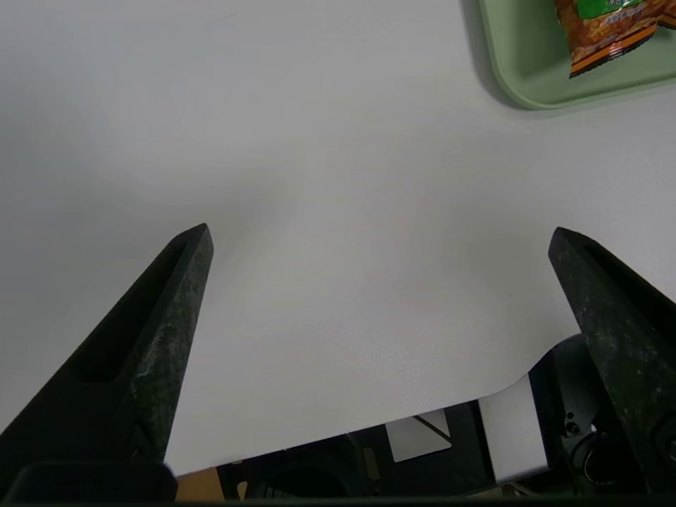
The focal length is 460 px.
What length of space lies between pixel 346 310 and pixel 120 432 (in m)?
0.210

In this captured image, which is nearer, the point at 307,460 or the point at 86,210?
the point at 86,210

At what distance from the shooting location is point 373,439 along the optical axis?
39.3 cm

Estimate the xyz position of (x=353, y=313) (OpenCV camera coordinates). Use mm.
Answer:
(10, 37, 277)

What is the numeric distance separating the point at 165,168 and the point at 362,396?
0.180 metres

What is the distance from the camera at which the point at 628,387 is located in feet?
0.302

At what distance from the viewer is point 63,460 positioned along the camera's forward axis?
0.062m

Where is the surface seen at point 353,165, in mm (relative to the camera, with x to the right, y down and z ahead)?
(10, -53, 272)

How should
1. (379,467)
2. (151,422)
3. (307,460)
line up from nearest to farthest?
(151,422) → (307,460) → (379,467)

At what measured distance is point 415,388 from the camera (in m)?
0.281

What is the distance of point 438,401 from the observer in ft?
0.927

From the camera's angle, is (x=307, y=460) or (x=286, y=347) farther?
(x=307, y=460)

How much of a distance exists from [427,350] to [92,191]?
0.220 metres

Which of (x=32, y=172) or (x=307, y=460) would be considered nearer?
(x=32, y=172)

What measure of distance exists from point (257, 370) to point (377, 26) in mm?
218

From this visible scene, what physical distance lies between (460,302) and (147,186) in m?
0.199

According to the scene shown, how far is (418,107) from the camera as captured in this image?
27.2cm

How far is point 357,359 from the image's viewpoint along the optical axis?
0.278m

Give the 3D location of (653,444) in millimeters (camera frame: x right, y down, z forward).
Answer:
(60, 37, 84)

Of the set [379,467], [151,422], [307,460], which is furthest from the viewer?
[379,467]

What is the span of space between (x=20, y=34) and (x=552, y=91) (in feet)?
1.021

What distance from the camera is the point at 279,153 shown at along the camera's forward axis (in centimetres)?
26.9

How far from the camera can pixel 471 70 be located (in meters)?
0.272
